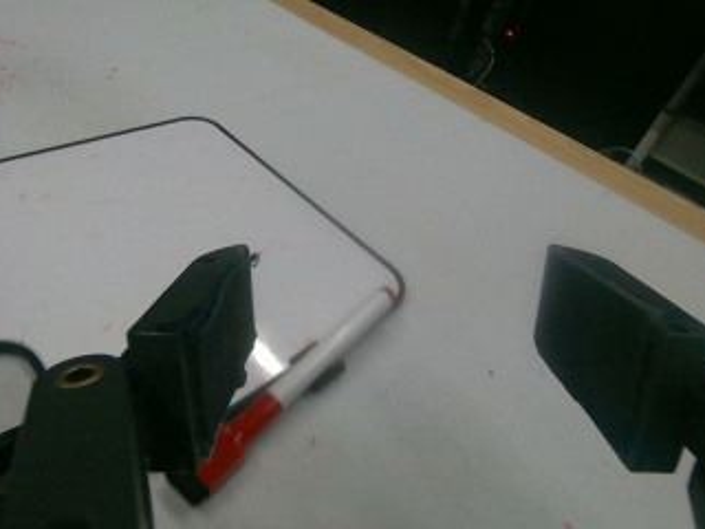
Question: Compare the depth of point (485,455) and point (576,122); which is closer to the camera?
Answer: Point (485,455) is closer to the camera.

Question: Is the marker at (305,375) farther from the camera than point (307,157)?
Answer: no

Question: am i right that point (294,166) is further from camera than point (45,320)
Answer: yes

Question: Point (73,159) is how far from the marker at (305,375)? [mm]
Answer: approx 193 millimetres

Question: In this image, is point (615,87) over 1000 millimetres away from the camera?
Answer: yes

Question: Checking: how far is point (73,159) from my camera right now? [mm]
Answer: The depth is 277 millimetres.

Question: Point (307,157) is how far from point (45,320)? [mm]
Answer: They're about 187 millimetres apart.

